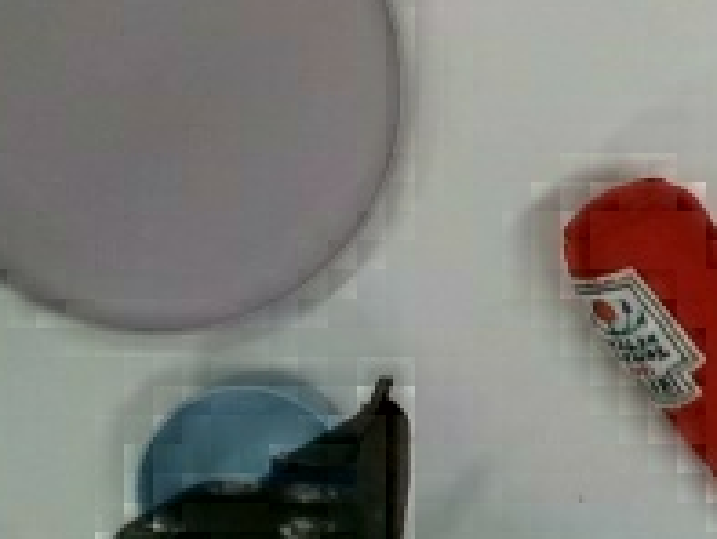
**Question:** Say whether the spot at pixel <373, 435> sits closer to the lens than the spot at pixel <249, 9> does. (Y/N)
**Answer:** Y.

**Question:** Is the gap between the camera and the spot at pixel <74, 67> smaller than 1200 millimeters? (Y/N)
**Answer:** Y.

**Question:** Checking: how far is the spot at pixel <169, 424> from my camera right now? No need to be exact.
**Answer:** 572 millimeters.

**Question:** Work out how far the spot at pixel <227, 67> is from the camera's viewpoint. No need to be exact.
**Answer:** 541 millimeters.

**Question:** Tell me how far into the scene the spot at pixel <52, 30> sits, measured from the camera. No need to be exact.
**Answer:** 531 millimeters.

